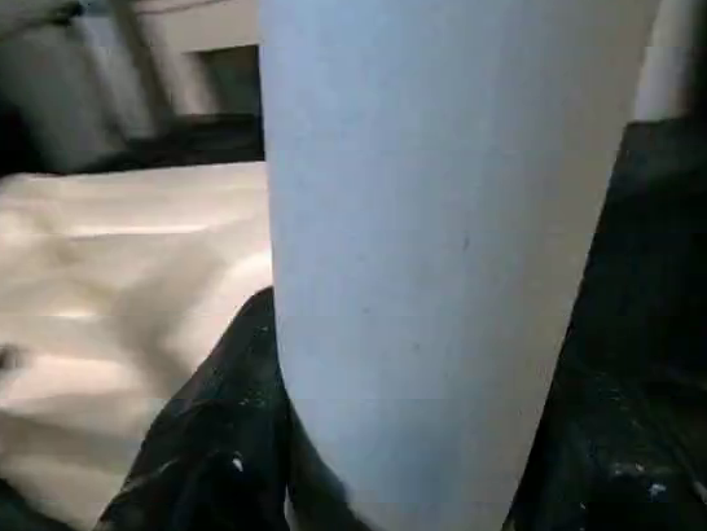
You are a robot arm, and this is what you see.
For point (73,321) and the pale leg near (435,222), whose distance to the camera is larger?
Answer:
point (73,321)
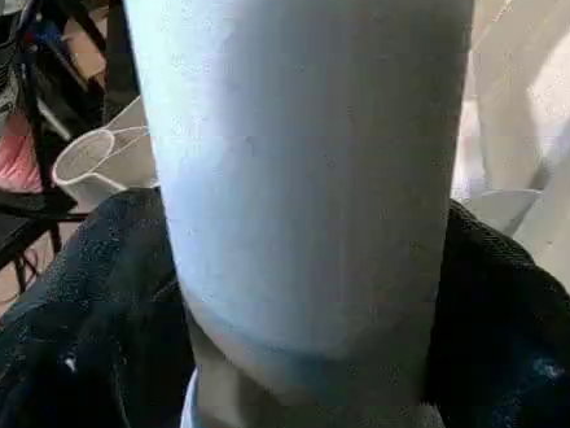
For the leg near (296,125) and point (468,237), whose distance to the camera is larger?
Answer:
point (468,237)
